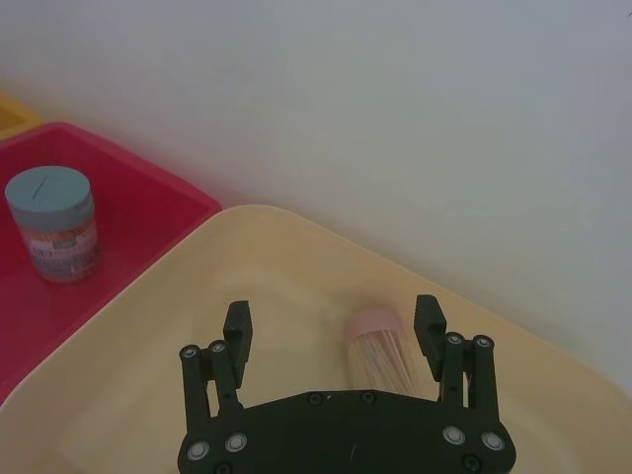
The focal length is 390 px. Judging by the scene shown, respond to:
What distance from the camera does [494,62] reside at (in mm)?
218

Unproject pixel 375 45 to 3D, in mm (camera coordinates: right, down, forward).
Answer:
(35, -117, 237)

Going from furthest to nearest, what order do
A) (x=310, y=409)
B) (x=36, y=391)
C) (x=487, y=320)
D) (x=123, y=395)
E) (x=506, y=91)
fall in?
(x=487, y=320) → (x=123, y=395) → (x=506, y=91) → (x=36, y=391) → (x=310, y=409)

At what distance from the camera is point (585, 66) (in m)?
0.203

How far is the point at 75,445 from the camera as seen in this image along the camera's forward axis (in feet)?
0.724

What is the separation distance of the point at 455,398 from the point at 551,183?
175 millimetres

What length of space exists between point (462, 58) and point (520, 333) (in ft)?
0.644

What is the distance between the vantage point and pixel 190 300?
0.306 metres

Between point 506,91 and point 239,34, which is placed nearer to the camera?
point 506,91

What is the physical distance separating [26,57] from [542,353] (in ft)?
1.663

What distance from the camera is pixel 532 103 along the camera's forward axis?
221 millimetres

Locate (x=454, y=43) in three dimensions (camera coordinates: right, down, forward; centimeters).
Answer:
(7.8, -11.0, 22.0)

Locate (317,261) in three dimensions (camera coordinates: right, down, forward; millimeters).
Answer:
(0, 21, 324)

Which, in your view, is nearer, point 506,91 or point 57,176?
point 506,91

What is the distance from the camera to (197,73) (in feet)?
0.975

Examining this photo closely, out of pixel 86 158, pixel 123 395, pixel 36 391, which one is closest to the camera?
pixel 36 391

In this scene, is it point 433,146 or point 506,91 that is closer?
point 506,91

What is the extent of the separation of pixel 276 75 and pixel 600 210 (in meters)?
0.230

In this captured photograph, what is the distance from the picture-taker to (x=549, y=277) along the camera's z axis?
27.9cm

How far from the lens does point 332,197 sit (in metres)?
0.315

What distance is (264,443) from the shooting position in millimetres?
100

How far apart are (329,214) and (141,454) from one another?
213 mm

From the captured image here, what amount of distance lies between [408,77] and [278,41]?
90 millimetres
